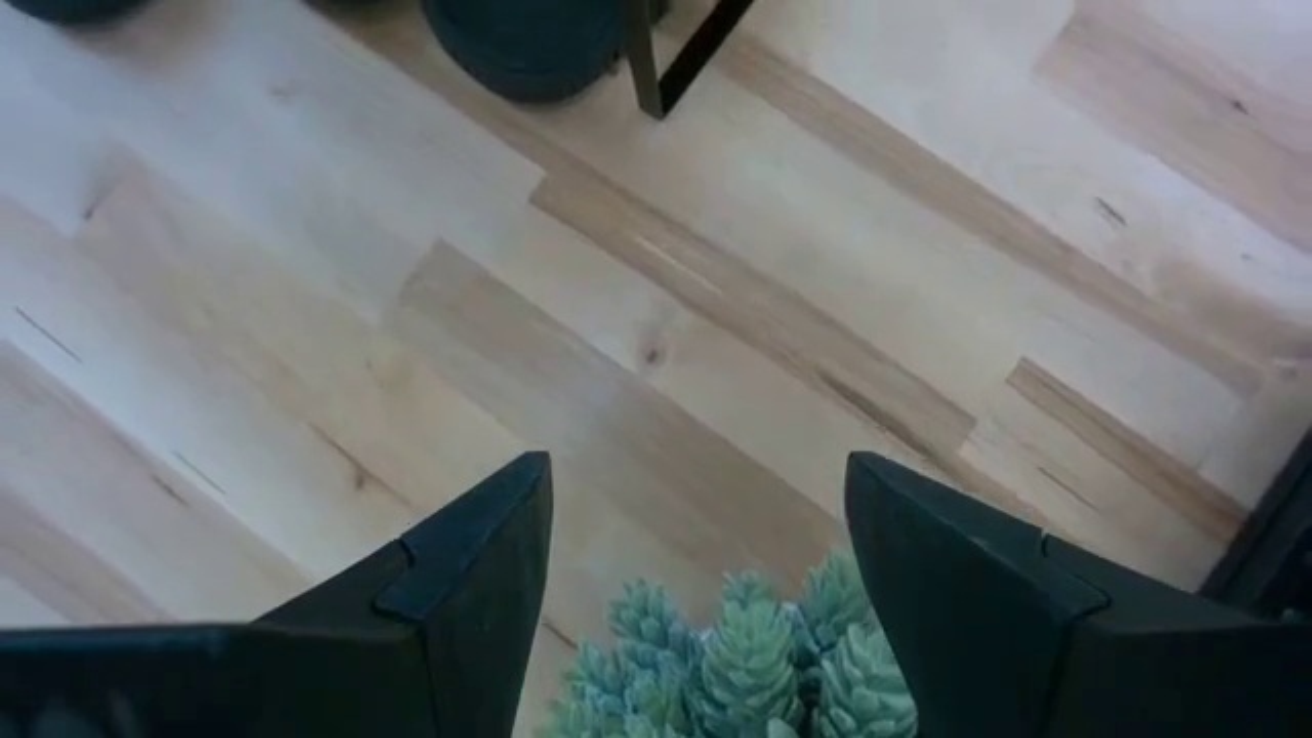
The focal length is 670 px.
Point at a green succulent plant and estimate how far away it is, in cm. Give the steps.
Location: (745, 695)
Endpoints: (700, 669), (794, 669)
Size in the image = 794 − 700 = 94 px
Real size ≈ 2.0 cm
Distance = focal length × real size / size in the image = 670 × 2.0 / 94 = 14.3 cm
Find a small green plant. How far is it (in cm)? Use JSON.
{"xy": [786, 675], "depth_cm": 14.1}
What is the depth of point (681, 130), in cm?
25.3
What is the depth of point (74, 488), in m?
0.258
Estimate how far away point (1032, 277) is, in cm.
24.3
